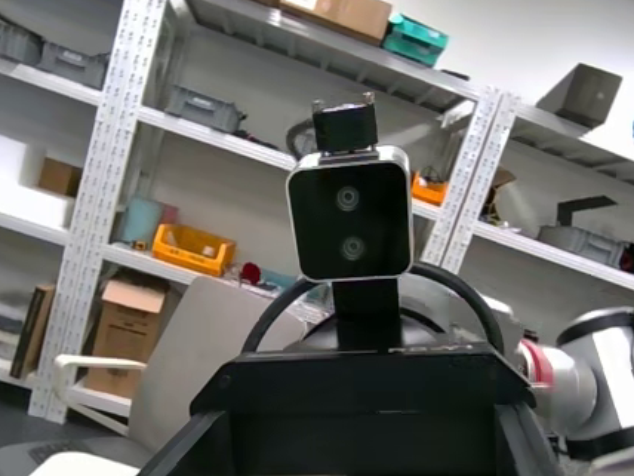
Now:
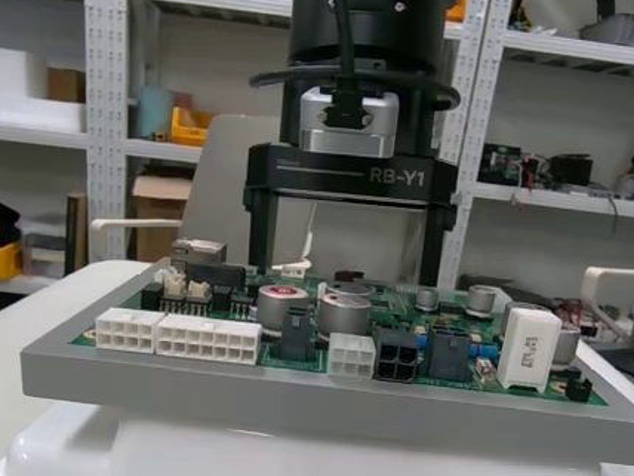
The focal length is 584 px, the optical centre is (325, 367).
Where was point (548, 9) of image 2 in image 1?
[516, 204]
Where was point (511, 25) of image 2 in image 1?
[482, 217]
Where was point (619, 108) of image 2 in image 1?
[566, 298]
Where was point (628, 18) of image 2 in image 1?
[582, 233]
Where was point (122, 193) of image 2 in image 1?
[91, 293]
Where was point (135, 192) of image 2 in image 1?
[104, 295]
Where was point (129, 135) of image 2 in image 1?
[110, 239]
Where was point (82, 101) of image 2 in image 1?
[71, 196]
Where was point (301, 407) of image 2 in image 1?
out of view
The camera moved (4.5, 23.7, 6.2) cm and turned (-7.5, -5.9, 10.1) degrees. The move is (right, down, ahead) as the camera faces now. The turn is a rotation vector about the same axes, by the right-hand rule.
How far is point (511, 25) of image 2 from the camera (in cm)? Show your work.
Match in image 1: (482, 217)
Lens distortion: small
With the camera's turn undone = (482, 217) rotated by (7.5, 5.9, -10.1) degrees = (519, 93)
Disparity in y = 93 - 25 = 68 px
Pixels from centre = 93 - 367 = -274 px
Depth = (focal length * move down - pixels from centre * move ahead) / disparity = (584 * 23.7 - (-274) * 6.2) / 68 = (13840.8 - (-1698.8)) / 68 = 15539.6 / 68 = 228.5 cm
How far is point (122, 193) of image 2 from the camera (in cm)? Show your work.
Match in image 1: (91, 293)
Lens distortion: small
With the camera's turn undone = (91, 293) rotated by (7.5, 5.9, -10.1) degrees = (138, 255)
Disparity in y = 255 - 193 = 62 px
Pixels from centre = 255 - 367 = -112 px
Depth = (focal length * move down - pixels from centre * move ahead) / disparity = (584 * 23.7 - (-112) * 6.2) / 62 = (13840.8 - (-694.4)) / 62 = 14535.2 / 62 = 234.4 cm
